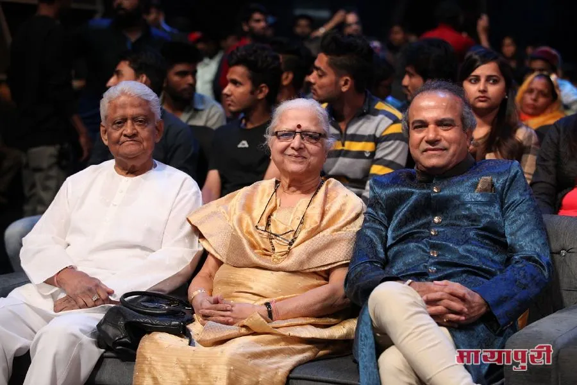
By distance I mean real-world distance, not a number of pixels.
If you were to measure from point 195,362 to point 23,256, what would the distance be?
3.75 feet

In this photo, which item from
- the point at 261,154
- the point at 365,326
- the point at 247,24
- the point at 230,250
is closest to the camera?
the point at 365,326

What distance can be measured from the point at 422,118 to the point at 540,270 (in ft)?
2.35

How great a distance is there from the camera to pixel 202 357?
120 inches

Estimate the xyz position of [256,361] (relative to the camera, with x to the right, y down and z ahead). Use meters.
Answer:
(-0.11, 0.61, 3.01)

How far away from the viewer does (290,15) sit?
1146cm

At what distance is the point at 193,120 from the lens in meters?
5.36

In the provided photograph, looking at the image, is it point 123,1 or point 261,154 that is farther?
point 123,1

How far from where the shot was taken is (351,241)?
3.37 m

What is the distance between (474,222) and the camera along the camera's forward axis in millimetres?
3123

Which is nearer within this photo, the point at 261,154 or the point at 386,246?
the point at 386,246

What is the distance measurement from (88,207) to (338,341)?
51.7 inches

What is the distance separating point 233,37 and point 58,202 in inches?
204

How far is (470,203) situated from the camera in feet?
10.3

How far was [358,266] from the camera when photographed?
3127mm

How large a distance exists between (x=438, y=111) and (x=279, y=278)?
0.89 metres

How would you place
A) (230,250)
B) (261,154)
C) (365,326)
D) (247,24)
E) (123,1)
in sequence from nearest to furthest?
(365,326) < (230,250) < (261,154) < (123,1) < (247,24)

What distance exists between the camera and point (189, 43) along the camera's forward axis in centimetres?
556

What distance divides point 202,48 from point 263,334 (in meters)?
5.18

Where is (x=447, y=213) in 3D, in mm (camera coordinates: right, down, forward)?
(600, 81, 3176)

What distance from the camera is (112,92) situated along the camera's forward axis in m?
3.82

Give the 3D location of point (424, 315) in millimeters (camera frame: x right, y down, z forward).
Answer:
(449, 404, 2766)
